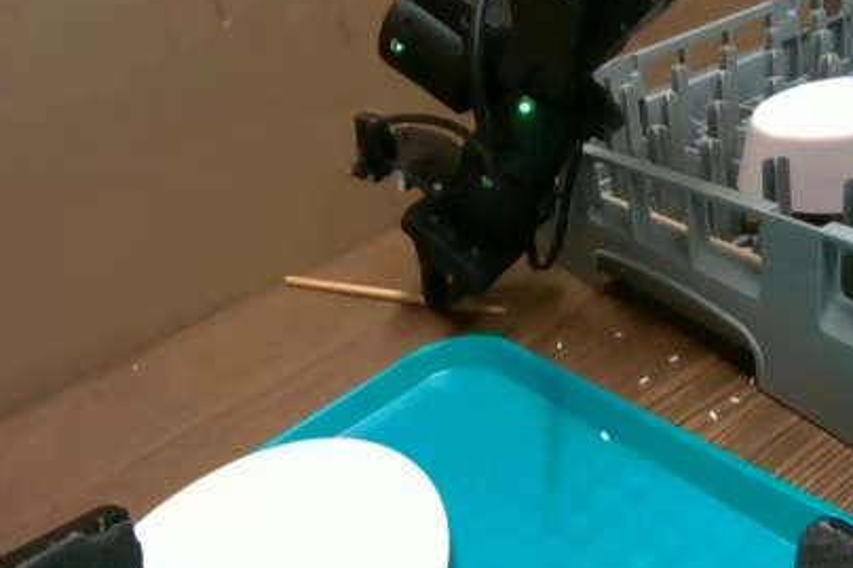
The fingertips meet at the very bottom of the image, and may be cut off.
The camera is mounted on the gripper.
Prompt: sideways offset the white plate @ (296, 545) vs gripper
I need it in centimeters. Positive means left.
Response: 8.4

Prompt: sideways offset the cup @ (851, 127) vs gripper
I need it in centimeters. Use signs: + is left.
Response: -20.6

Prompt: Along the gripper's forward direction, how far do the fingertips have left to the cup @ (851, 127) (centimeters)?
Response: 30.2

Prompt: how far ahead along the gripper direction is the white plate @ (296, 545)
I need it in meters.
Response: 0.176

